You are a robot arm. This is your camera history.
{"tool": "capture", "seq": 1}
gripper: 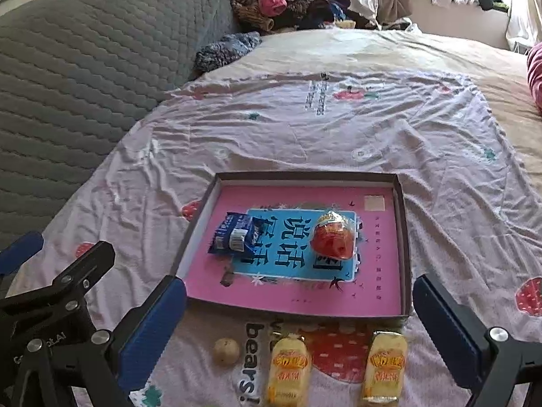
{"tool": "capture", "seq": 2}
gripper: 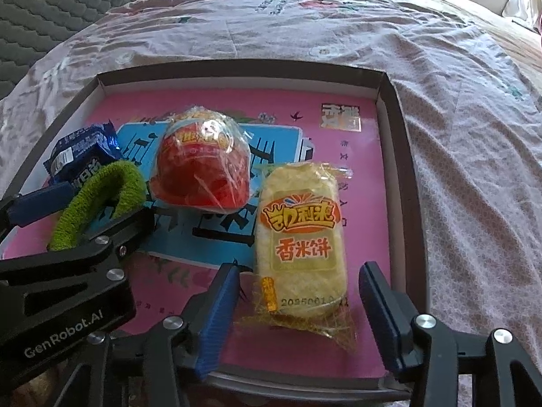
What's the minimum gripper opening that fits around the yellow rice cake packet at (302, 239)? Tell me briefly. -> It's about 3.9 centimetres across.
